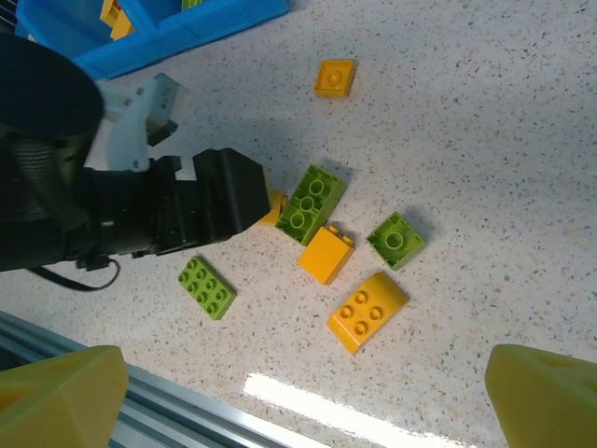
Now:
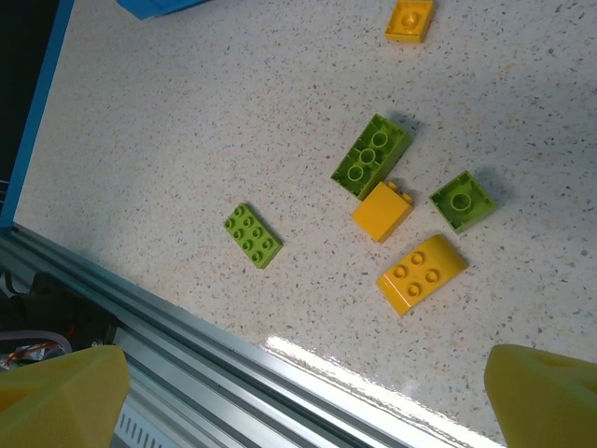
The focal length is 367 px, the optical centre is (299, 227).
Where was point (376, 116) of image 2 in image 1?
[311, 166]
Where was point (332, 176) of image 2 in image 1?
[276, 225]
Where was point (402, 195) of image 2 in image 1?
[342, 238]
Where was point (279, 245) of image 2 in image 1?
[233, 294]
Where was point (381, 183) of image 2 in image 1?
[322, 228]
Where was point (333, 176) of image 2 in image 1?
[277, 225]
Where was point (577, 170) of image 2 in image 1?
[492, 203]
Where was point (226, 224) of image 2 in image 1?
[179, 278]
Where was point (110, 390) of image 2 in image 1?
on the gripper
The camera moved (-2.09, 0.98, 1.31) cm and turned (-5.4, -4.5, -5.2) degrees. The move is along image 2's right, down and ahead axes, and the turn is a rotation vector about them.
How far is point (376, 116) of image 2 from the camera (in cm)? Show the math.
Same point in image 1: (311, 166)
Lens distortion: small
Corrected for the turn = (311, 166) rotated by (5.4, 4.5, 5.2) degrees = (348, 132)
Parallax in x = 348 - 376 = -28 px
Pixels from centre = 348 - 299 = 49 px
Depth = (focal length * move right - pixels from centre * move ahead) / parallax = (367 * (-2.09) - 49 * 1.31) / (-28) = (-767.03 - 64.19) / (-28) = -831.22 / (-28) = 29.7 cm
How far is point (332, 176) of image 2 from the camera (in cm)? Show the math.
Same point in image 1: (276, 225)
Lens distortion: small
Corrected for the turn = (276, 225) rotated by (5.4, 4.5, 5.2) degrees = (307, 190)
Parallax in x = 307 - 332 = -25 px
Pixels from centre = 307 - 299 = 8 px
Depth = (focal length * move right - pixels from centre * move ahead) / parallax = (367 * (-2.09) - 8 * 1.31) / (-25) = (-767.03 - 10.48) / (-25) = -777.51 / (-25) = 31.1 cm
